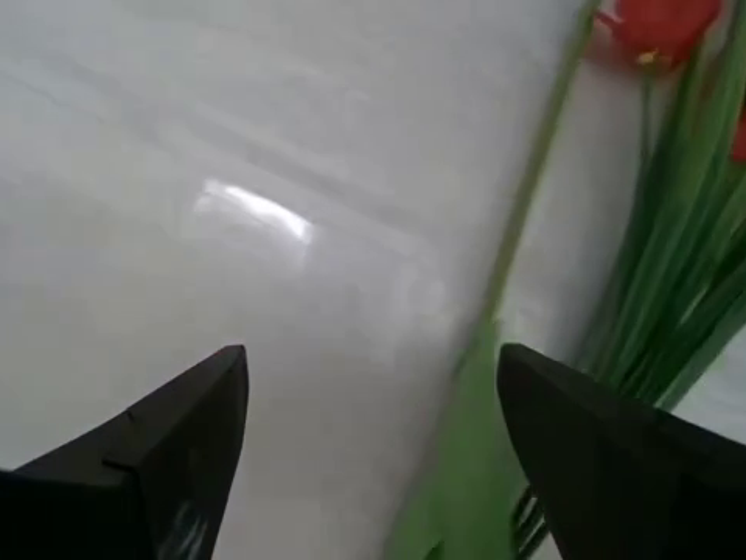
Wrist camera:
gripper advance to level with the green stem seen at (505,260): 4.0 centimetres
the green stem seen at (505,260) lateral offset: Right: 4.0 centimetres
